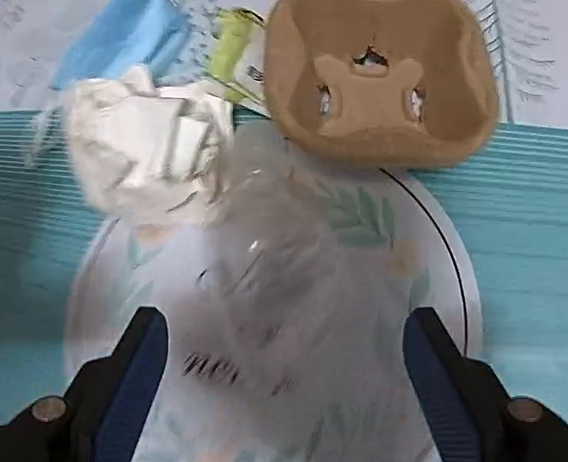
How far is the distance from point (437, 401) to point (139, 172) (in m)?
0.159

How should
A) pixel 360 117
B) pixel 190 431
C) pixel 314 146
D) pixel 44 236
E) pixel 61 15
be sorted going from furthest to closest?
1. pixel 61 15
2. pixel 44 236
3. pixel 360 117
4. pixel 190 431
5. pixel 314 146

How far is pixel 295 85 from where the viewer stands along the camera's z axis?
18.7cm

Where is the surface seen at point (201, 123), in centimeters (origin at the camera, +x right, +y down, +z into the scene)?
(-3.4, -4.4, 18.8)

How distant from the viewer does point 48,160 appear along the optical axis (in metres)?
0.277

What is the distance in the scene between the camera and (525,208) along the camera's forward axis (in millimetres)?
199

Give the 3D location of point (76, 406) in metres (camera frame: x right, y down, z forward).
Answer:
(-0.040, 0.034, 0.080)

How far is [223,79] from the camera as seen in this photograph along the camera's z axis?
20.1 cm

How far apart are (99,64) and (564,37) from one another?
10.94 inches

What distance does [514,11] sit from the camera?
23.8cm

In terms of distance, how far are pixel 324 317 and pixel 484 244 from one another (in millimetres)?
79

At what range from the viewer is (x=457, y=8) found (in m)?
0.195

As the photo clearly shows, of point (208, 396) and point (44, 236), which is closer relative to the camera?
point (208, 396)

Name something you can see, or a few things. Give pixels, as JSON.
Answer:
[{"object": "clear plastic bag", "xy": [277, 271]}]

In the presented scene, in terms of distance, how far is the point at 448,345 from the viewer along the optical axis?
0.324 feet

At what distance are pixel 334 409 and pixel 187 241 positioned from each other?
0.107 m

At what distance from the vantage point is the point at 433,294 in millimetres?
197

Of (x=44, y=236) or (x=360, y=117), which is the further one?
(x=44, y=236)
